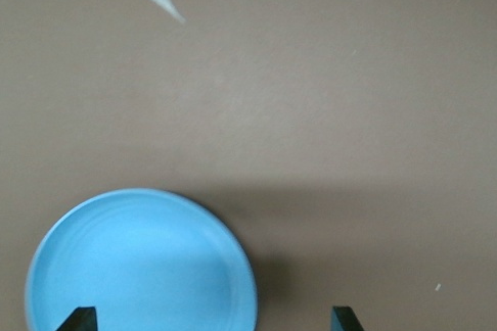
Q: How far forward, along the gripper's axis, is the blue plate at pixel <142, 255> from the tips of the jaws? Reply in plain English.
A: 183 millimetres or so.
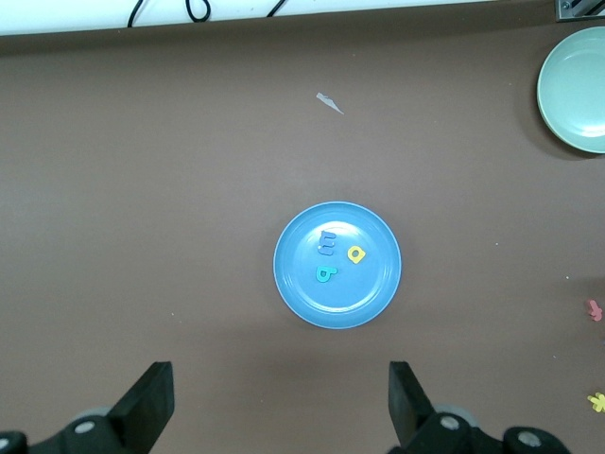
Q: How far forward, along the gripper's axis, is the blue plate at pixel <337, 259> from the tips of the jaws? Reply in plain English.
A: 421 millimetres or so.
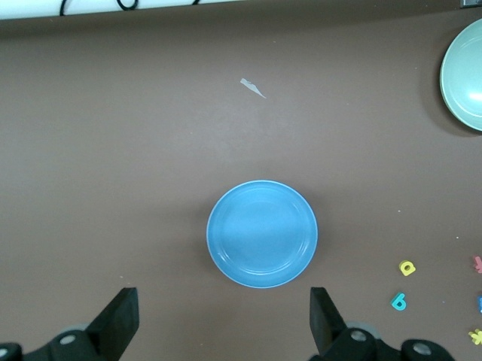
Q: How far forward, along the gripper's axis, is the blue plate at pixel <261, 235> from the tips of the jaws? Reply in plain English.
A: 370 millimetres or so.
